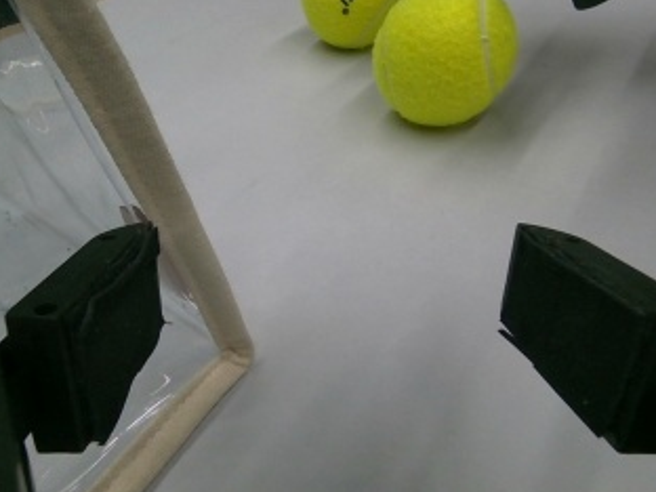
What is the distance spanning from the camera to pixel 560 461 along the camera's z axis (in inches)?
5.05

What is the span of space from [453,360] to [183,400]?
8.6 centimetres

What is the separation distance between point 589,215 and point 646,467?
104 mm

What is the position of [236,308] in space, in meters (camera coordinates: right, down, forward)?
(-0.028, 0.019, 0.137)

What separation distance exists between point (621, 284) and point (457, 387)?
0.078 m

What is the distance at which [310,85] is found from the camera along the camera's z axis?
0.929 ft

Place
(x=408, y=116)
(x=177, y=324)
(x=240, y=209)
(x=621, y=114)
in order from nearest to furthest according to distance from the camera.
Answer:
(x=177, y=324)
(x=240, y=209)
(x=408, y=116)
(x=621, y=114)

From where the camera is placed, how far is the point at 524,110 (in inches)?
10.13

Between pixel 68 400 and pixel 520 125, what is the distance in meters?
0.246

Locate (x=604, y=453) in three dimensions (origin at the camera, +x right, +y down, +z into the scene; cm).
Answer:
(7.6, 5.7, 13.0)

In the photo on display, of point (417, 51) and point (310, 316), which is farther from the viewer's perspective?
point (417, 51)

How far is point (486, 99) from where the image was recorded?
21.8 cm

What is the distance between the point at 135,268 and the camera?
81mm

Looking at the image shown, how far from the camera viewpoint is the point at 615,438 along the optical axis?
7.5 cm

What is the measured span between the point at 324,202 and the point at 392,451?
0.110 m

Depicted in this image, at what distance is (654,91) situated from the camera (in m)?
0.271

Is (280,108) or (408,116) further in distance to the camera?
(280,108)

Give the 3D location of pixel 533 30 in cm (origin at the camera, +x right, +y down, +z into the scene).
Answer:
(14.6, -15.4, 33.5)

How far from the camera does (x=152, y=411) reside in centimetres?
13.8

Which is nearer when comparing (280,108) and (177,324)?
(177,324)

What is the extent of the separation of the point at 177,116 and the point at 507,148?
180mm

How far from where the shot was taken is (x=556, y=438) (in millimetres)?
133

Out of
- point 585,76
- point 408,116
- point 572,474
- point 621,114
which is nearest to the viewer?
point 572,474
